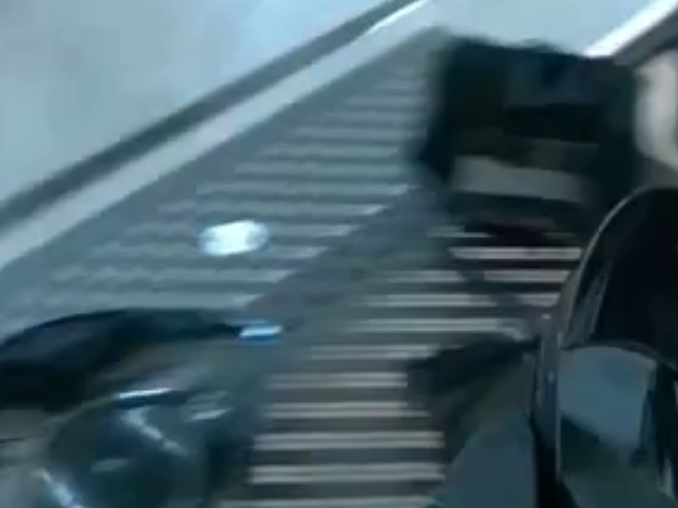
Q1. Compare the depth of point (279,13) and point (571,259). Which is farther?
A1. Point (279,13)

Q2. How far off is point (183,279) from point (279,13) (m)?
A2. About 1.980 m

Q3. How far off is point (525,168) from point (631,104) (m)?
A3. About 0.050 m

